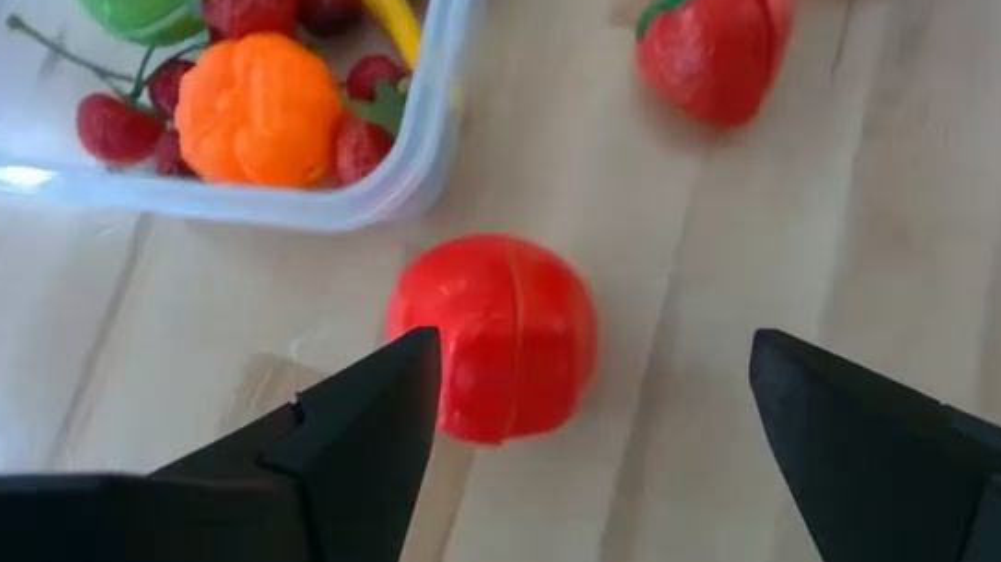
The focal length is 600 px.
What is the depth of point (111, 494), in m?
0.036
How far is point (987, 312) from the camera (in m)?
0.175
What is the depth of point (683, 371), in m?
0.183
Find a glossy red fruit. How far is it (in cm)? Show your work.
Pixel: (491, 288)
Endpoints: (448, 242), (552, 428)
Apparent span = sqrt((552 - 448)**2 + (428 - 242)**2) = 213 px
Real span ~ 5.5 cm
Depth = focal length * real span / apparent span = 600 * 5.5 / 213 = 15.5 cm
